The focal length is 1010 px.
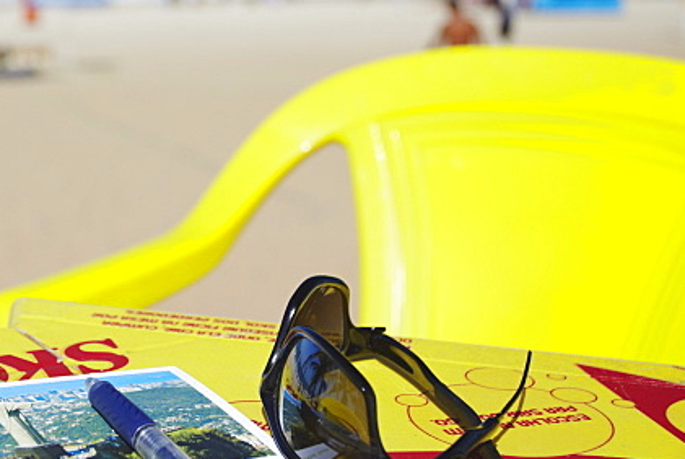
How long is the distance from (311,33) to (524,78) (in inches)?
634

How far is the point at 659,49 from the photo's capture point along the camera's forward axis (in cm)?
1562

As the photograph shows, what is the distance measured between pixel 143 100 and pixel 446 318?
26.4 feet

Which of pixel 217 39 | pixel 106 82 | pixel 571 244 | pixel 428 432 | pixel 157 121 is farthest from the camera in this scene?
pixel 217 39

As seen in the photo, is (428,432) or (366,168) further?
(366,168)

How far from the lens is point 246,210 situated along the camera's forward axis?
2.30 metres

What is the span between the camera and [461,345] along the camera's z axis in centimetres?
147

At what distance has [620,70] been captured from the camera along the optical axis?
7.82 feet

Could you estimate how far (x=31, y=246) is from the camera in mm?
5118

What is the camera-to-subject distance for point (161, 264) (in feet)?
6.84

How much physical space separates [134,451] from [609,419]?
0.55 metres

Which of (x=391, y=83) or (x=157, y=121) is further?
(x=157, y=121)

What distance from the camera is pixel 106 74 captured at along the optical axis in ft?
39.6

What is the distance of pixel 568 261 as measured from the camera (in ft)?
7.58

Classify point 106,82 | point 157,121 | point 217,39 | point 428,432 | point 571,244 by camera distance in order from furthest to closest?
1. point 217,39
2. point 106,82
3. point 157,121
4. point 571,244
5. point 428,432

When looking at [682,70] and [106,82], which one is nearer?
[682,70]

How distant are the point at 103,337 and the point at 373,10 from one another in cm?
2381

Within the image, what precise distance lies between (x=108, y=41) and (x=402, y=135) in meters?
14.7

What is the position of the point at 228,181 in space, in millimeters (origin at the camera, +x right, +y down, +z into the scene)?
(-266, -112, 2347)

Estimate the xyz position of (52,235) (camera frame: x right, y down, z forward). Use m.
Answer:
(-1.56, 0.04, 5.33)

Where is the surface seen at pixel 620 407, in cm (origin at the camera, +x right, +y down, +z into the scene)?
(32, 20, 128)

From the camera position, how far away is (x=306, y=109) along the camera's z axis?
2428 mm

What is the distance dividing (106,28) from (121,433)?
1854 centimetres
